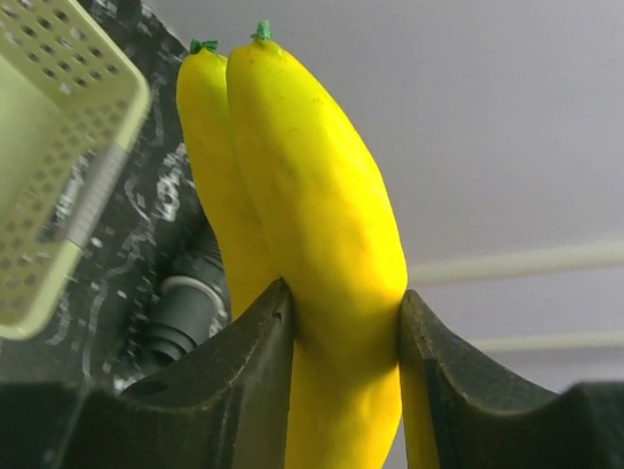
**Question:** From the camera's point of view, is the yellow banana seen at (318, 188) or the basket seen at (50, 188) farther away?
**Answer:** the basket

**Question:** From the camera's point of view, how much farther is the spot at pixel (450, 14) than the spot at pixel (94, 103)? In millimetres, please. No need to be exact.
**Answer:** approximately 104mm

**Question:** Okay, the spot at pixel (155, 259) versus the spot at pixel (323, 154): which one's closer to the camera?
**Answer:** the spot at pixel (323, 154)

